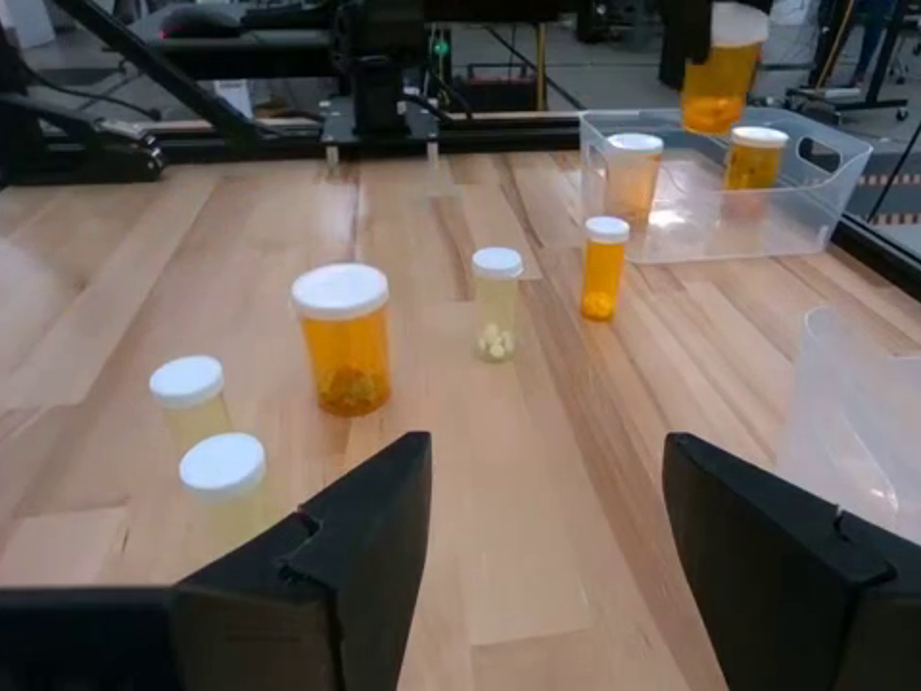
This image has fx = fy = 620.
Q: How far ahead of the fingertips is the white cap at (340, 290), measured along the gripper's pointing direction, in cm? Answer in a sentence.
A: Only counting the approach direction, the white cap at (340, 290) is forward of the fingertip plane by 19.4 cm.
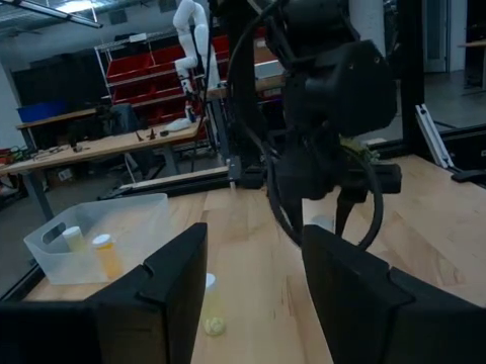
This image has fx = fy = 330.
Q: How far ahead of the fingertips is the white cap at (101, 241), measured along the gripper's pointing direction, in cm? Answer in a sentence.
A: Only counting the approach direction, the white cap at (101, 241) is forward of the fingertip plane by 31.1 cm.
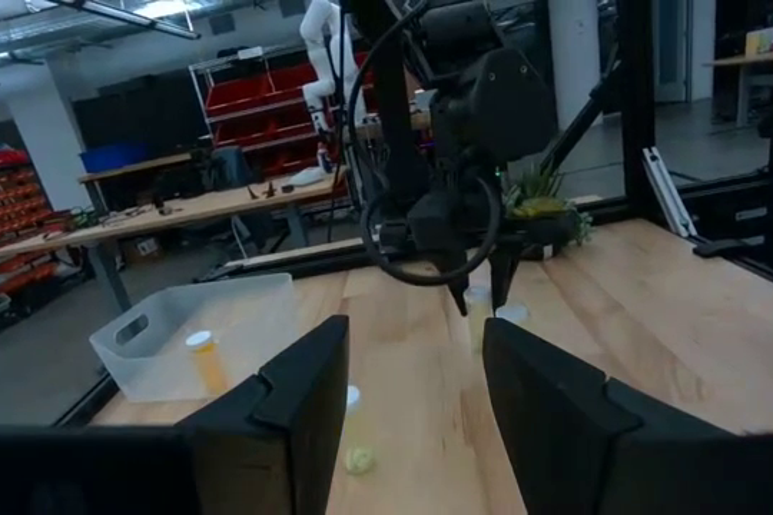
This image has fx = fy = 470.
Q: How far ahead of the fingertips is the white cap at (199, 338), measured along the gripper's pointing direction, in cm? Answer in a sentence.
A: Only counting the approach direction, the white cap at (199, 338) is forward of the fingertip plane by 31.9 cm.
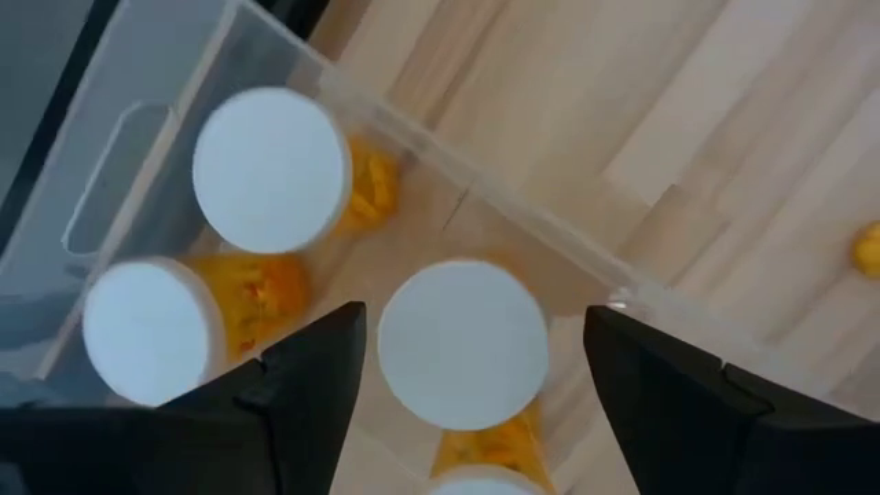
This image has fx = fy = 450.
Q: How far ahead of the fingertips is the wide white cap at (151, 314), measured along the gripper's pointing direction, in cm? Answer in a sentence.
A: Only counting the approach direction, the wide white cap at (151, 314) is forward of the fingertip plane by 0.7 cm.
